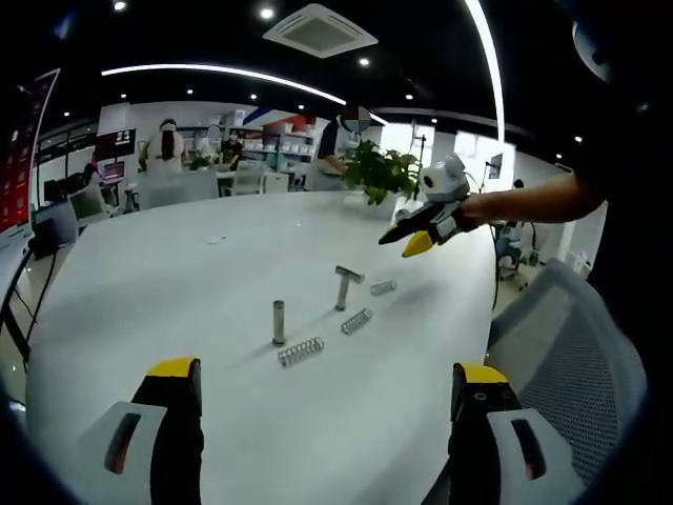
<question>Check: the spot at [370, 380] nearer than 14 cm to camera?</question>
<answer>no</answer>
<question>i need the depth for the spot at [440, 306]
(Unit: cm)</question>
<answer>34.8</answer>
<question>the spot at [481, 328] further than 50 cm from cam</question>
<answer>no</answer>
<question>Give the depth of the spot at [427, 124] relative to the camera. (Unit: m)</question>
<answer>4.542</answer>
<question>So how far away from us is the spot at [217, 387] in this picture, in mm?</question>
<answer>167</answer>
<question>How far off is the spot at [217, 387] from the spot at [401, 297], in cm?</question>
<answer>31.0</answer>
